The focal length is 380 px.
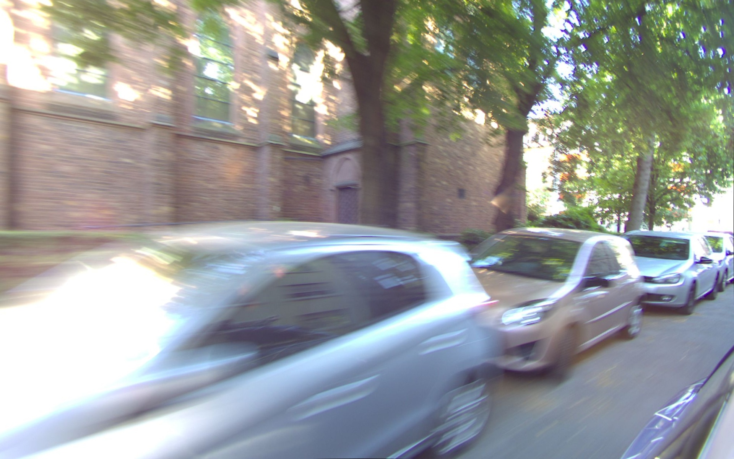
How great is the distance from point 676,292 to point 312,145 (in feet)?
56.0

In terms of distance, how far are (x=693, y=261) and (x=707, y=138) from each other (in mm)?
17660

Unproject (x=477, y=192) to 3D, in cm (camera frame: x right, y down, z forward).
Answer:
(679, -184, 2227)

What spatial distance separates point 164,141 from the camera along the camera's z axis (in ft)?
48.8

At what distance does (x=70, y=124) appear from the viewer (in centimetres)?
1392

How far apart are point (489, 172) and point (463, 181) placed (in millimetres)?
2722

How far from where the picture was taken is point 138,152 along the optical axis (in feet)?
50.4

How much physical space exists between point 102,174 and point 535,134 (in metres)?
17.8

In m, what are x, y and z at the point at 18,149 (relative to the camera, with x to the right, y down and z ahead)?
(-11.82, -2.51, 13.04)

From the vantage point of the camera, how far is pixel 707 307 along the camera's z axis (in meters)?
7.45

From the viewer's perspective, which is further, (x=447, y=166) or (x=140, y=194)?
(x=447, y=166)

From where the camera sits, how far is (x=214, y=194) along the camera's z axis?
17.3m

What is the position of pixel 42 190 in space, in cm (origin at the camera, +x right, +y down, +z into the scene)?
(-1132, -119, 1345)

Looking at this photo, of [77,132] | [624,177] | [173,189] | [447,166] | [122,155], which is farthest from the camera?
[624,177]

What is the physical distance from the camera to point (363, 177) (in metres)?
8.59

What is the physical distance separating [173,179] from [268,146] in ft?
14.1

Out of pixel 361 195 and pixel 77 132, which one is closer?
pixel 361 195

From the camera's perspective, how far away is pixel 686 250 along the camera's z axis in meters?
8.47

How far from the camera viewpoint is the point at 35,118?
1331 centimetres

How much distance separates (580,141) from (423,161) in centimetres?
660

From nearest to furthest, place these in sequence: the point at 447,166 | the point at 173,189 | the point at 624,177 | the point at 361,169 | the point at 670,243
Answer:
the point at 361,169, the point at 670,243, the point at 173,189, the point at 447,166, the point at 624,177

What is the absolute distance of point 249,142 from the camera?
18.4 meters

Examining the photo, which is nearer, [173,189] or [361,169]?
[361,169]
